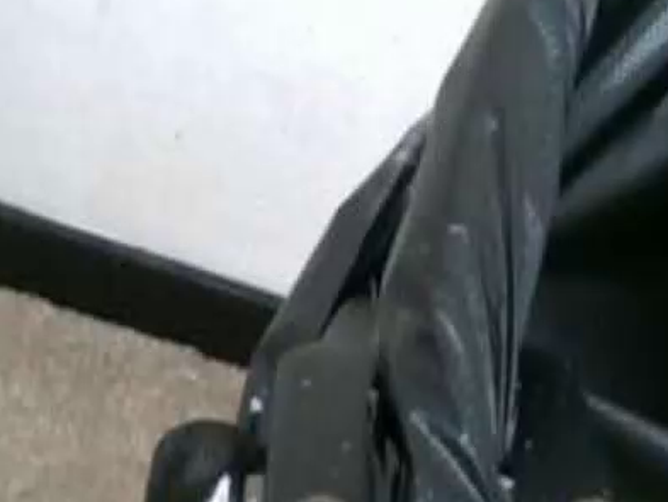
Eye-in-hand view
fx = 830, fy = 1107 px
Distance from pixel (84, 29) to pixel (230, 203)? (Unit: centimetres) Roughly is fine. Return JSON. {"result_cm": 13}
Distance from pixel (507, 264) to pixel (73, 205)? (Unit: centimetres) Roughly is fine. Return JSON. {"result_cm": 52}
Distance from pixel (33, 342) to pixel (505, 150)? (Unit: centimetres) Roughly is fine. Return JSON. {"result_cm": 52}
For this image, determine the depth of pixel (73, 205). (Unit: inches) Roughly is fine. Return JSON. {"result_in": 24}
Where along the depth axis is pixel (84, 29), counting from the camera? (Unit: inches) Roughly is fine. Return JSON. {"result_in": 21}
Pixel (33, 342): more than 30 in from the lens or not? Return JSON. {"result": false}
